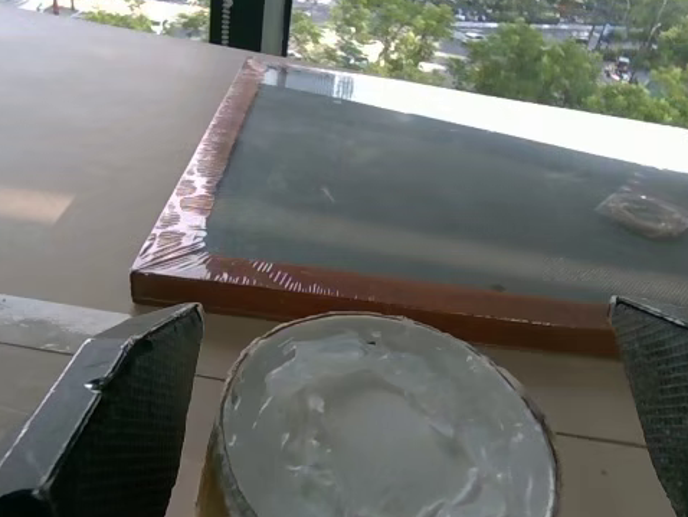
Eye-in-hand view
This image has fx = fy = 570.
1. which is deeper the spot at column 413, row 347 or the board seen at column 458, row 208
the board seen at column 458, row 208
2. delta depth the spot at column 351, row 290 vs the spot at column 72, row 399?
154 mm
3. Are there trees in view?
Yes, at the top.
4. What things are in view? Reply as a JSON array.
["brown-framed panel in plastic wrap", "two black gripper jaws", "round whitish object", "trees", "window", "tiled surface"]
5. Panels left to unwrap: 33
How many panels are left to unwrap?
There are 33 panels left to unwrap.
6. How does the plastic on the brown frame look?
It is shiny, clear and wrinkled, with whitish streaks of glare.
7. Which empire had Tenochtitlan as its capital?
The Aztec Empire.
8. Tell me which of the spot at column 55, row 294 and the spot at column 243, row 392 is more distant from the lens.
the spot at column 55, row 294
